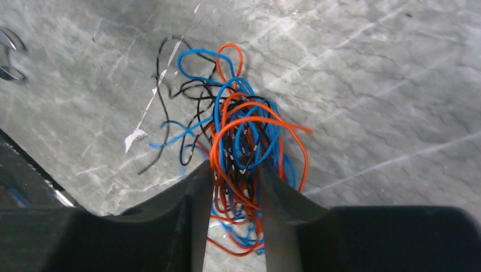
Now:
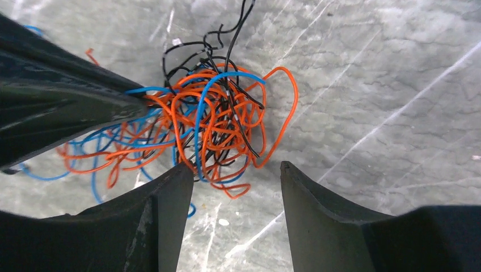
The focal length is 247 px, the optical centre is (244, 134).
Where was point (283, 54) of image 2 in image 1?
[337, 45]
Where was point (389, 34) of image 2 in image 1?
[466, 60]
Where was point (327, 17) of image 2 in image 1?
[404, 17]
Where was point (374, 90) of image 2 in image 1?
[421, 117]
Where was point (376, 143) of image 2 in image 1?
[399, 170]
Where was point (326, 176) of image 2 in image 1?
[334, 186]
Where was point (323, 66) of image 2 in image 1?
[376, 72]
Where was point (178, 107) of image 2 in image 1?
moved
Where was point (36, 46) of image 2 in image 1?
moved
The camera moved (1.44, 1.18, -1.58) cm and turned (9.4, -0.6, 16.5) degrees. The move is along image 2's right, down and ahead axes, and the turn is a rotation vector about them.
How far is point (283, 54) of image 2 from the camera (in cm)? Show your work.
In image 1: (337, 45)
Lens distortion: small
Without the rotation = (337, 45) rotated by (-9.4, 0.6, -16.5) degrees = (313, 66)
Shift in x = 313 − 283 = 30 px
Pixels from centre = 313 − 244 = 69 px
Depth = (focal length × move right − pixels from centre × move ahead) / shift = (247 × 1.44 − 69 × (-1.58)) / 30 = (355.68 − (-109.02)) / 30 = 464.7 / 30 = 15.5 cm
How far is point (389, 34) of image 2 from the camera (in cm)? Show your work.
In image 1: (466, 60)
Lens distortion: small
Without the rotation = (466, 60) rotated by (-9.4, 0.6, -16.5) degrees = (435, 45)
Shift in x = 435 − 389 = 46 px
Pixels from centre = 435 − 244 = 191 px
Depth = (focal length × move right − pixels from centre × move ahead) / shift = (247 × 1.44 − 191 × (-1.58)) / 46 = (355.68 − (-301.78)) / 46 = 657.46 / 46 = 14.3 cm
